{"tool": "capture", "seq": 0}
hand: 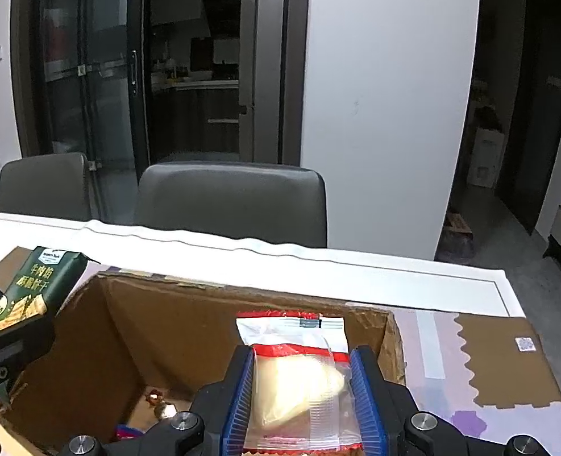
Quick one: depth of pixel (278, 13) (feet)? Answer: 3.9
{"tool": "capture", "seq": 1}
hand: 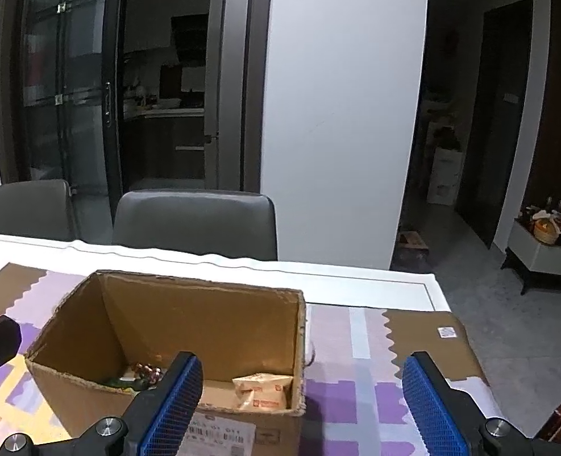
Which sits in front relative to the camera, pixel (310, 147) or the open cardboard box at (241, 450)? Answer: open cardboard box at (241, 450)
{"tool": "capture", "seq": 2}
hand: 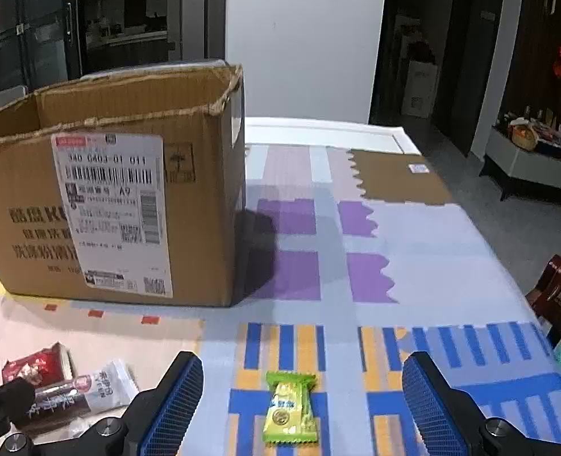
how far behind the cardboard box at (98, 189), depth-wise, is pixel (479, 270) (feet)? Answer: 0.4
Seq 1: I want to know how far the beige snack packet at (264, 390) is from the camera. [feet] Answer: 1.1
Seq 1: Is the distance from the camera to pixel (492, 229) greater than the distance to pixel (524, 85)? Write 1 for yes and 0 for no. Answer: 1
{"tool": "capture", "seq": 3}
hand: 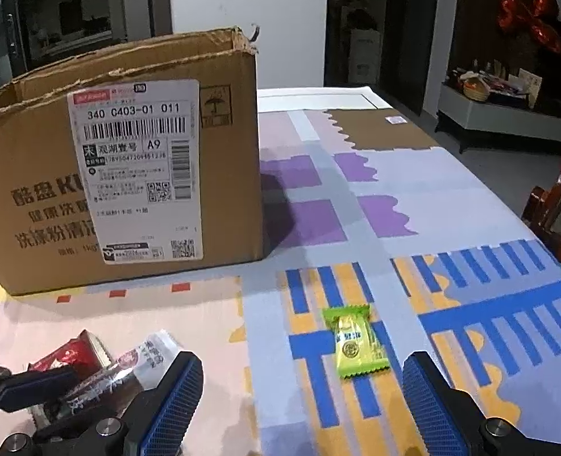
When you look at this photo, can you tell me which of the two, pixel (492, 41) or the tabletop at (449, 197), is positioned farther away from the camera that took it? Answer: pixel (492, 41)
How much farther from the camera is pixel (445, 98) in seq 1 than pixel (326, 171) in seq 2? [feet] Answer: 9.8
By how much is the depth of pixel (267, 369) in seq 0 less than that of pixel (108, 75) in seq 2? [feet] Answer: 0.6
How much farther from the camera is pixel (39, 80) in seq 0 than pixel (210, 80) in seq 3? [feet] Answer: 4.3
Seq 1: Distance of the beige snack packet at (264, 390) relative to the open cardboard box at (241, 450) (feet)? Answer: 0.4
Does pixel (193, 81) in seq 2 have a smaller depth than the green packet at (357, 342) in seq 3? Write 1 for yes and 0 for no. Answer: 0
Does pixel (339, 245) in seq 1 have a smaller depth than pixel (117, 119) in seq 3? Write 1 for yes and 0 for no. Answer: 0
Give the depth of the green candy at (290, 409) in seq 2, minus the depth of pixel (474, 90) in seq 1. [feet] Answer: -9.0
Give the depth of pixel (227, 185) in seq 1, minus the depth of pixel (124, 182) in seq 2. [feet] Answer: 4.8
